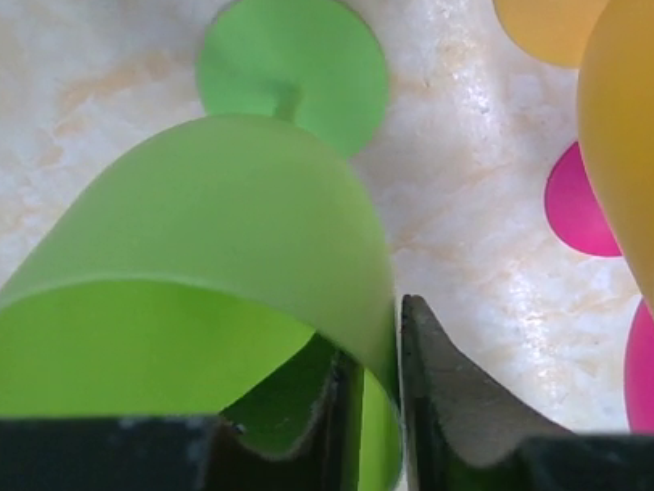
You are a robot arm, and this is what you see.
(1) For this photo, is the spot at (x=583, y=364) or the spot at (x=68, y=406) closer to the camera? Use a full sentence.
Solution: The nearer to the camera, of the spot at (x=583, y=364) and the spot at (x=68, y=406), is the spot at (x=68, y=406).
(2) For this photo, is the spot at (x=389, y=118) or the spot at (x=261, y=248) closer to the camera? Use a full sentence.
Solution: The nearer to the camera, of the spot at (x=389, y=118) and the spot at (x=261, y=248), is the spot at (x=261, y=248).
(3) For this photo, is the spot at (x=65, y=119) or the spot at (x=205, y=353) closer to the camera? Use a full sentence.
Solution: The nearer to the camera, of the spot at (x=65, y=119) and the spot at (x=205, y=353), is the spot at (x=205, y=353).
(4) Q: distance between the spot at (x=389, y=118) and the spot at (x=261, y=248), in inches? Use a full sentence.
Solution: The estimated distance from the spot at (x=261, y=248) to the spot at (x=389, y=118) is 6.4 inches.
(5) In this picture, how far from the camera is the spot at (x=218, y=126), in inches? Tell me briefly.
Solution: The spot at (x=218, y=126) sits 5.6 inches from the camera.
